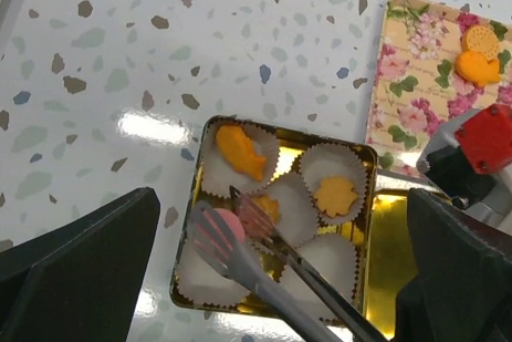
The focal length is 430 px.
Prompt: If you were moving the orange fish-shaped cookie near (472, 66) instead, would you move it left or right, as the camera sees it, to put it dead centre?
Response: left

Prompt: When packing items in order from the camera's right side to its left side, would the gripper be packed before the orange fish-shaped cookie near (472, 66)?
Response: no

